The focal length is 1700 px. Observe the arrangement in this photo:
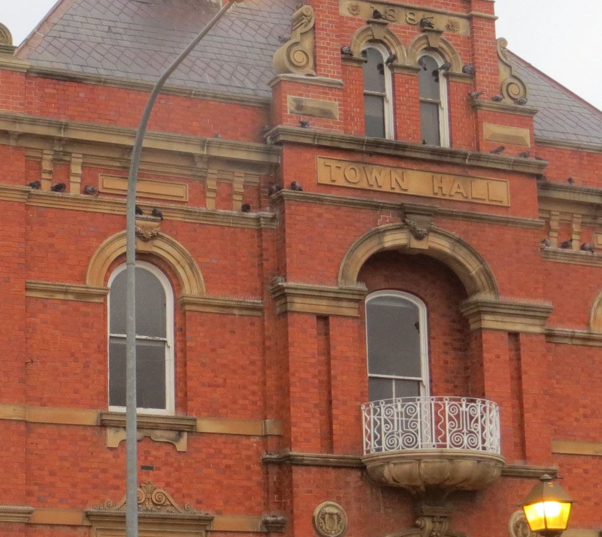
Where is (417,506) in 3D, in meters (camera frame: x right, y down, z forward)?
(1.71, 3.50, 24.95)

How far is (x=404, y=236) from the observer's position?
85.3ft

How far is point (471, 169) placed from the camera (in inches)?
1058

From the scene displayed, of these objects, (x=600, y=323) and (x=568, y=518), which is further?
(x=600, y=323)

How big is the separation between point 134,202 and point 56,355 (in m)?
4.24

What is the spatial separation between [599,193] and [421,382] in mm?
4515

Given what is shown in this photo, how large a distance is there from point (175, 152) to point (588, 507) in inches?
335

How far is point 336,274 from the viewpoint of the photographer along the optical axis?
83.2 ft

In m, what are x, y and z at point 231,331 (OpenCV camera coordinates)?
(-1.03, 0.92, 25.11)

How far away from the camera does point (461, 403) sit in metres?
25.0

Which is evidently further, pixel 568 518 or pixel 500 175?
pixel 500 175

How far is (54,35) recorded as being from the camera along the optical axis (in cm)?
2645

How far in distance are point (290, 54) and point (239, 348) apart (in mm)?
4644

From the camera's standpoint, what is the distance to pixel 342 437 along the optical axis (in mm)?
24752

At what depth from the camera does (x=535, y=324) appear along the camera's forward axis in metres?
26.6

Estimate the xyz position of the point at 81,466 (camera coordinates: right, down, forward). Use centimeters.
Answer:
(-305, 276, 2347)

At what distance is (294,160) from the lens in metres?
25.6

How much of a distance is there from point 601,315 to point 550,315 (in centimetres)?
106

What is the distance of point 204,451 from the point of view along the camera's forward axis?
24409mm

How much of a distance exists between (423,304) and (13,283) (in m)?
6.71
